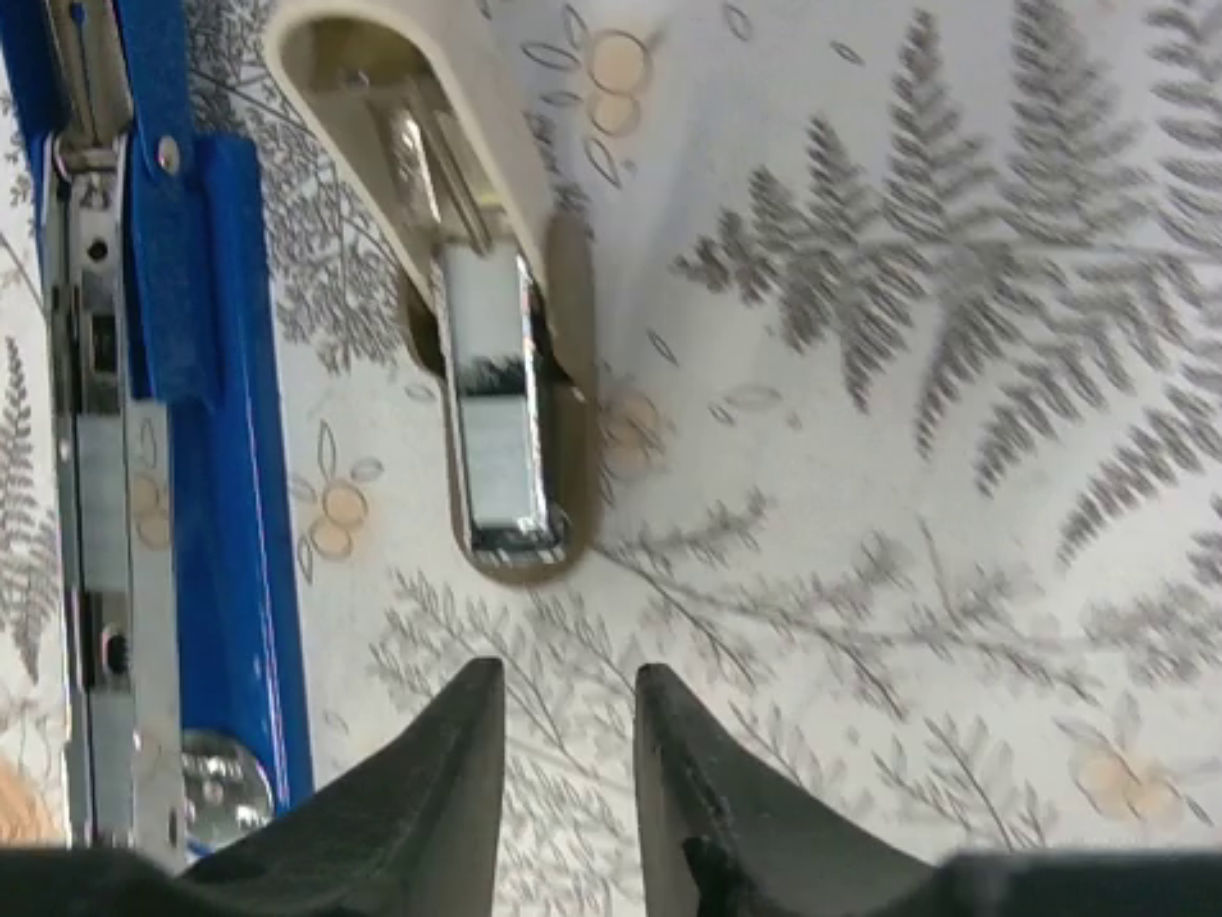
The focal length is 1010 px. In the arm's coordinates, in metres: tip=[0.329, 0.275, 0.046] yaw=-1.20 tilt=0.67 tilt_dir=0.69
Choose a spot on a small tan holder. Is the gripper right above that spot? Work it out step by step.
Small tan holder: pixel (377, 26)
Spot straight below the gripper: (626, 604)
Offset right in the image ≈ -0.014 m
Offset up in the image ≈ 0.085 m
Image right, in the arm's axes = (cos(yaw), sin(yaw)) = (cos(-1.20), sin(-1.20)) = (0.362, -0.932)
Image up, in the arm's axes = (-sin(yaw), cos(yaw)) = (0.932, 0.362)
Move = offset right × image right + offset up × image up = -0.014 × (0.362, -0.932) + 0.085 × (0.932, 0.362) = (0.074, 0.044) m
Goal = tip + move = (0.329, 0.275) + (0.074, 0.044) = (0.403, 0.319) m
Distance to move = √(0.074² + 0.044²) = 0.086 m
Lined up (within 0.02 m)? 0.086 ≥ 0.02, so no
